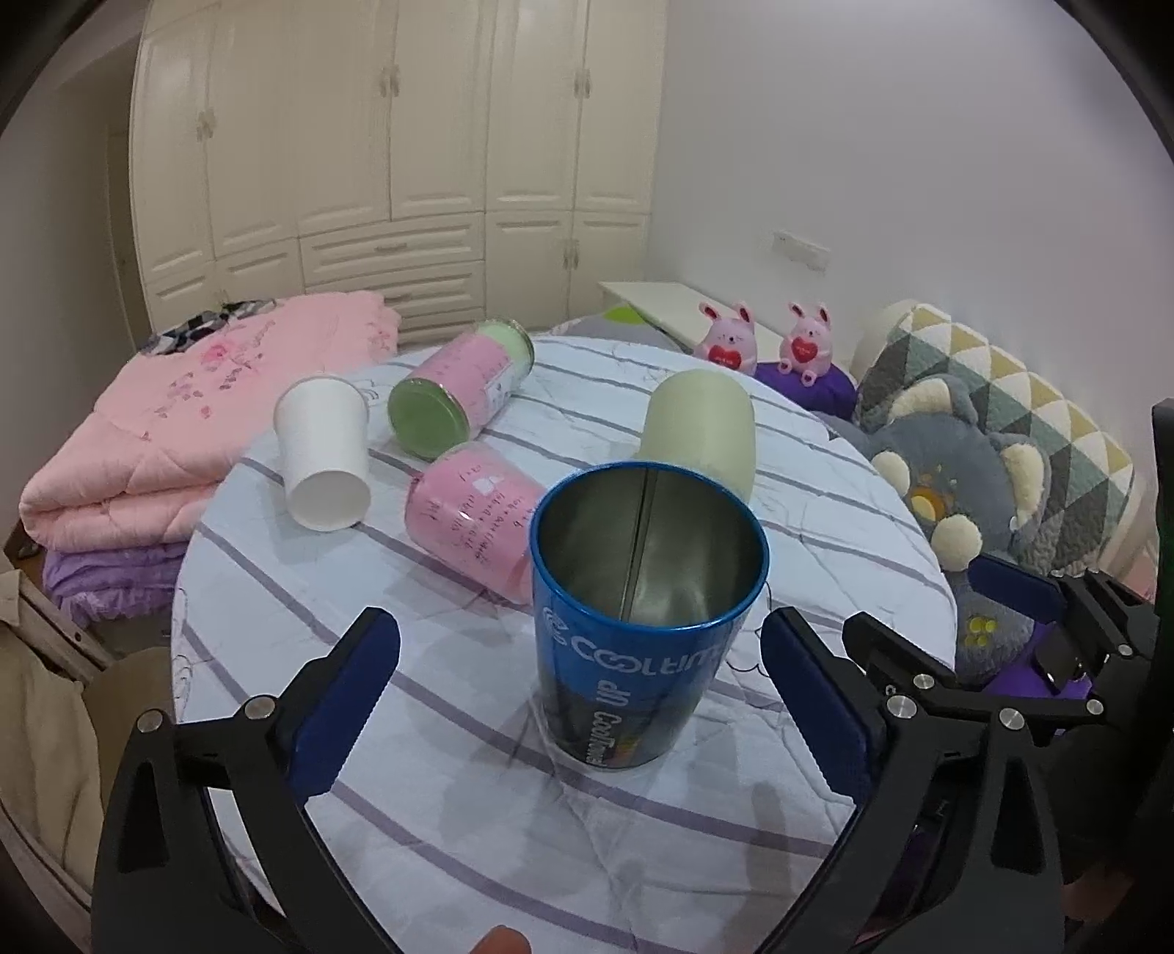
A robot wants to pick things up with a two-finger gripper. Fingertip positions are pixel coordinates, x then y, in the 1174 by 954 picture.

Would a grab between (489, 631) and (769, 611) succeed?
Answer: Yes

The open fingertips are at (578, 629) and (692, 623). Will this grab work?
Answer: No

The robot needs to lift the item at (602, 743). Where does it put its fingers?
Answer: [[503, 567], [768, 633]]

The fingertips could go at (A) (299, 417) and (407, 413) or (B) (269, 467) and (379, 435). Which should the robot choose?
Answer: B

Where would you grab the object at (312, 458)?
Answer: [[266, 468], [382, 433]]

